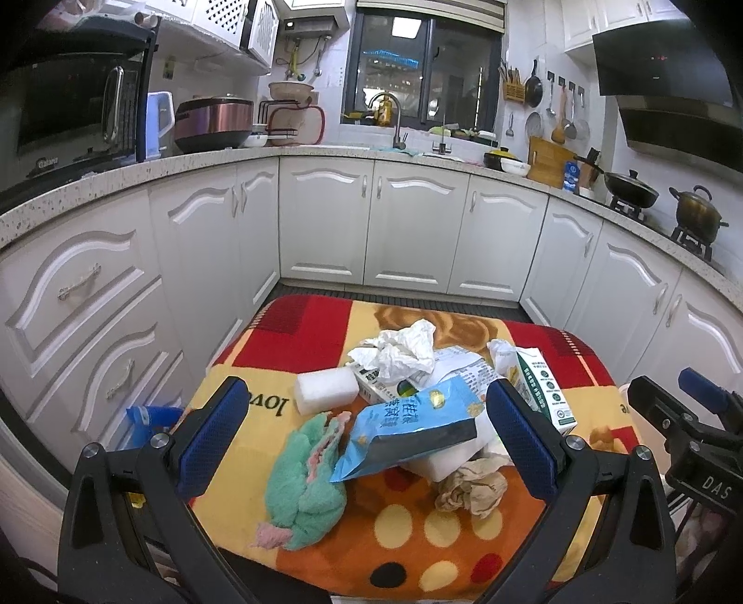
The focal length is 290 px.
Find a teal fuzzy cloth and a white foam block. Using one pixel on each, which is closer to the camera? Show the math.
Teal fuzzy cloth: at (305, 504), depth ≈ 15.2 cm
White foam block: at (329, 389), depth ≈ 26.1 cm
Comparison: 15.2 < 26.1
Answer: teal fuzzy cloth
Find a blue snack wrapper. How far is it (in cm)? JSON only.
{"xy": [398, 430], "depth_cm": 17.7}
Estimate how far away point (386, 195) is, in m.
1.271
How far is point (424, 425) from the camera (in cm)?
18.3
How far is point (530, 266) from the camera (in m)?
1.402
